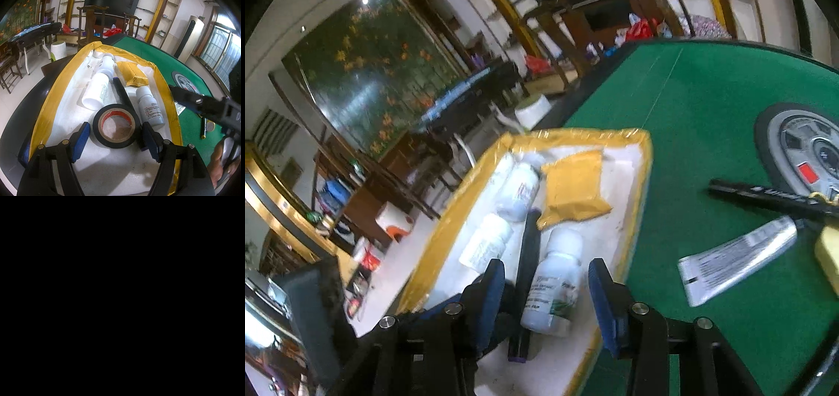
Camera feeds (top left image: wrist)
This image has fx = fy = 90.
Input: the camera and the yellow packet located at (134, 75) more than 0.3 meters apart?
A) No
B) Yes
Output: A
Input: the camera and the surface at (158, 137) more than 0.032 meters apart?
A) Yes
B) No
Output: A
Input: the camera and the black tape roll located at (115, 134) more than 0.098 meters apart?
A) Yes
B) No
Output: A
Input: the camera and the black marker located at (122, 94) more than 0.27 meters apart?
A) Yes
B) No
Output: B
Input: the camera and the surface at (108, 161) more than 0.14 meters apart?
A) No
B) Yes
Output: A
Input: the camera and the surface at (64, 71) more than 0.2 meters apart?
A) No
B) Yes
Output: A
